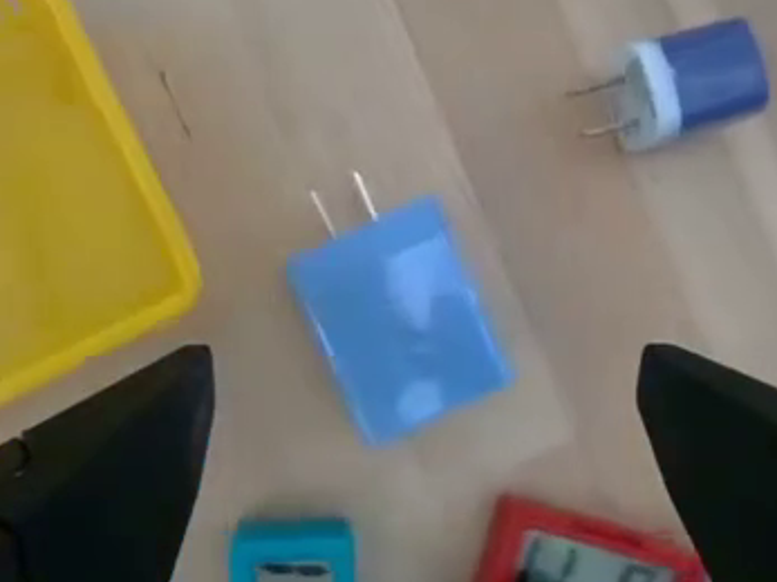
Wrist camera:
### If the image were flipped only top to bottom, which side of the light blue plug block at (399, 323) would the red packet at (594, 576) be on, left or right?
right

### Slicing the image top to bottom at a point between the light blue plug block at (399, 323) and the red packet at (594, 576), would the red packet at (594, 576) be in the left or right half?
right

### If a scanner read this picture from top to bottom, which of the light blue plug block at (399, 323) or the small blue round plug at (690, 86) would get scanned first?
the small blue round plug

